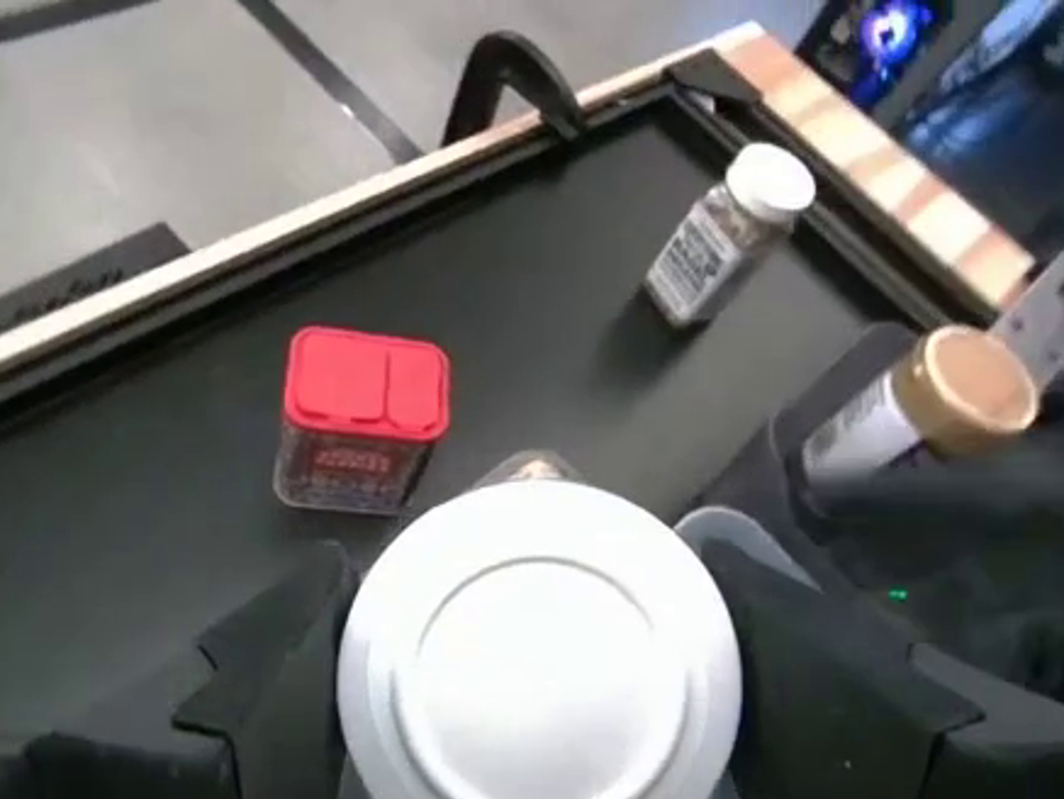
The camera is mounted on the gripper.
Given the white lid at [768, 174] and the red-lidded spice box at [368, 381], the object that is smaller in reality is the white lid.
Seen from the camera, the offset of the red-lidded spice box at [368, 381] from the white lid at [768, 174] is 20.3 centimeters to the left, 11.8 centimeters down and 9.6 centimeters back.
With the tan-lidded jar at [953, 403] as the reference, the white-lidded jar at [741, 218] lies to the left in the picture.
